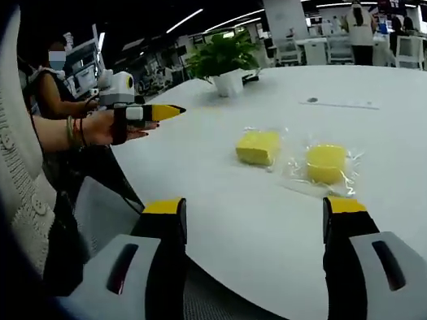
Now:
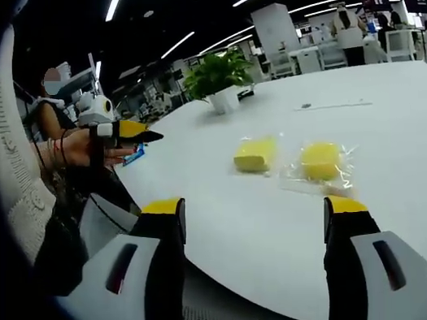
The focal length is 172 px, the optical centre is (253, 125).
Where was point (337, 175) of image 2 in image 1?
[341, 181]
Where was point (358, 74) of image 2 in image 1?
[366, 75]
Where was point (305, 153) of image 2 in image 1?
[311, 154]
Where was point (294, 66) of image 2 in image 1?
[299, 54]
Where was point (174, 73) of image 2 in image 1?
[178, 49]
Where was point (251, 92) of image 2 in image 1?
[256, 78]
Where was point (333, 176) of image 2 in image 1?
[337, 181]
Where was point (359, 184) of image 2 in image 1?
[361, 191]
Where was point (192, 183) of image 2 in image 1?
[190, 169]
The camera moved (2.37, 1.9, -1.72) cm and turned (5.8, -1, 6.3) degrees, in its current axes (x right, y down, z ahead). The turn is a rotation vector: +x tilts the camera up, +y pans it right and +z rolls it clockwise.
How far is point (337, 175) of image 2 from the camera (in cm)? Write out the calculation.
Same point in image 1: (341, 181)
Lens distortion: too large to triangulate
Estimated depth ≈ 28.0 cm
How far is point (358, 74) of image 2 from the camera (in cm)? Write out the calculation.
Same point in image 1: (366, 75)
Lens distortion: too large to triangulate
Estimated depth ≈ 77.2 cm
